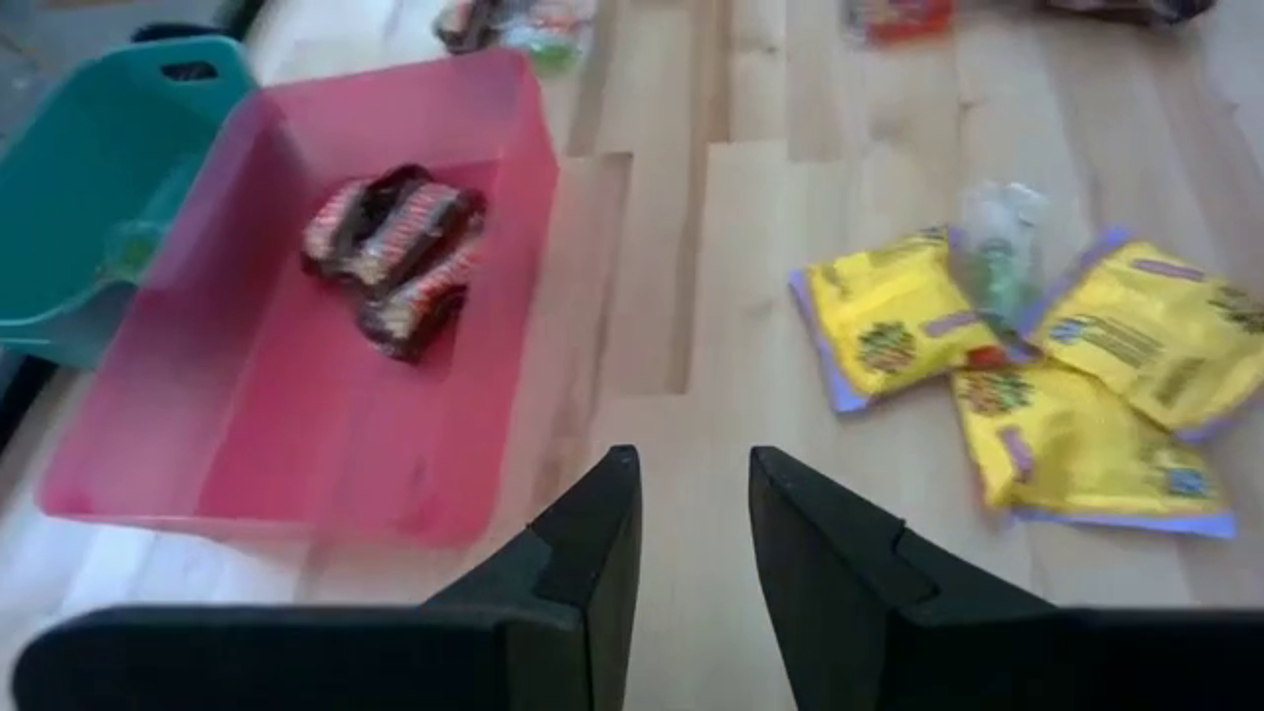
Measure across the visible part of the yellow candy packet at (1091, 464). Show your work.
Actual size: about 5.2 cm
Endpoints: (1086, 522), (1099, 382)
Size in the image = sqrt((1099 - 1086)^2 + (522 - 382)^2) = 141 px
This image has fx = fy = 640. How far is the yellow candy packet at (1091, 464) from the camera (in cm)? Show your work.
Depth = focal length * actual size / size in the image = 640 * 5.2 / 141 = 23.6 cm
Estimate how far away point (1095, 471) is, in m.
0.228
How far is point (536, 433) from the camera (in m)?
0.300
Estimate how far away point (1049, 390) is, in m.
0.241
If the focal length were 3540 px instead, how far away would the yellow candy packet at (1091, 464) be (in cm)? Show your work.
Depth = focal length * actual size / size in the image = 3540 * 5.2 / 141 = 130.6 cm
